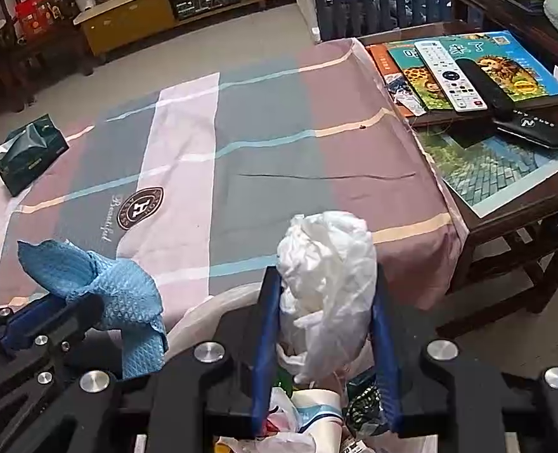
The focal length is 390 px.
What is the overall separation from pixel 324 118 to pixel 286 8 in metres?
2.060

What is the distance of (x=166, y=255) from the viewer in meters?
0.465

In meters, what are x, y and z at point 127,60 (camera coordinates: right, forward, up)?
(-1.026, 2.257, 1.044)

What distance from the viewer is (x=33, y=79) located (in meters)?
2.478

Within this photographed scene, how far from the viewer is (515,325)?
0.720 metres

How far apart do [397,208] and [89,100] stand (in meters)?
2.161

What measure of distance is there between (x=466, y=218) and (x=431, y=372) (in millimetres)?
375

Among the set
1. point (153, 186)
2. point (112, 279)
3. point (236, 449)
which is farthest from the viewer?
point (153, 186)

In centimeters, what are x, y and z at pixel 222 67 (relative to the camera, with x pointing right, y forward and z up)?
(-30.6, 186.7, 80.1)

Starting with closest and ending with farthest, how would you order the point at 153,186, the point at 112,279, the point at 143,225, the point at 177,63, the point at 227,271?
the point at 112,279 < the point at 227,271 < the point at 143,225 < the point at 153,186 < the point at 177,63

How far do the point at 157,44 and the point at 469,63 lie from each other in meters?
2.293

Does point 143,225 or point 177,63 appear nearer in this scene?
point 143,225

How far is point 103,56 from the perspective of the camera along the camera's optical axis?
2328 millimetres

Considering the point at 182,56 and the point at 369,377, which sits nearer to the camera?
the point at 369,377

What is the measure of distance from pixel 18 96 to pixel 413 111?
283.9 centimetres

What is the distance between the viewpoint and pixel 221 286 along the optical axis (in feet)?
1.373

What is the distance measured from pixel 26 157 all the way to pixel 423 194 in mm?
697

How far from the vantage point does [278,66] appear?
713mm

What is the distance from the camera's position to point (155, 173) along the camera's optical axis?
0.577m

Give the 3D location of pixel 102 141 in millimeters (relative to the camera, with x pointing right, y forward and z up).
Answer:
(-343, 683, 152)

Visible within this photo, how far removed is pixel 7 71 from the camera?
212.5 cm

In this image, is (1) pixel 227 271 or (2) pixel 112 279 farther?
(1) pixel 227 271

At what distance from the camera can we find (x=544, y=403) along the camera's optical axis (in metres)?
0.059
